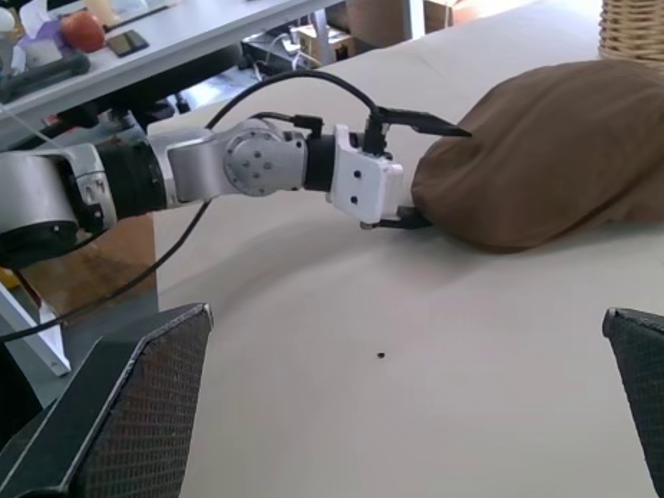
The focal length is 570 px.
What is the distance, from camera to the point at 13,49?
4.240 feet

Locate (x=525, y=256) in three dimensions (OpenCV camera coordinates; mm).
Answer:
(151, 6, 443)

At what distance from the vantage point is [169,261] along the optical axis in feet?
1.77

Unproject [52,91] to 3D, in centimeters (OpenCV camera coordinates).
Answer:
(-56.4, -31.8, 115.5)

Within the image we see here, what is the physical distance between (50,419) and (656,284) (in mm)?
416

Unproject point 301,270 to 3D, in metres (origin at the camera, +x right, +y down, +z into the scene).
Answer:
(-0.026, 0.019, 0.494)

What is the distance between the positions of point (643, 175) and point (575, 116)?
0.07 metres

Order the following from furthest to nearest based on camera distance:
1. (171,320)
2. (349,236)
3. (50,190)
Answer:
(349,236) → (50,190) → (171,320)

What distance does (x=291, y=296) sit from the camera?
1.551ft

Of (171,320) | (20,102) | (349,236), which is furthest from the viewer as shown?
(20,102)

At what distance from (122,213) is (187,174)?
55 millimetres

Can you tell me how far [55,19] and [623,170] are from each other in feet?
4.77

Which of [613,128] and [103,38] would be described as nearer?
[613,128]

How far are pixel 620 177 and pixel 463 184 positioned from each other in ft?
0.38

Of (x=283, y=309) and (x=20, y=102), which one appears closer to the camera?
(x=283, y=309)

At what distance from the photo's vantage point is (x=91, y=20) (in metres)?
1.28

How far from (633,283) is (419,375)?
16.5cm

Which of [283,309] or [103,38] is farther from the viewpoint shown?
[103,38]

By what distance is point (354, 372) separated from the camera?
1.300 ft

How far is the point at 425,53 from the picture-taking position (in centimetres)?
78.9

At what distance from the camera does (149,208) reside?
43.0 centimetres

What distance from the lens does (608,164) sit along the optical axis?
434 mm

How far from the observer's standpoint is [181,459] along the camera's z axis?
0.08 m
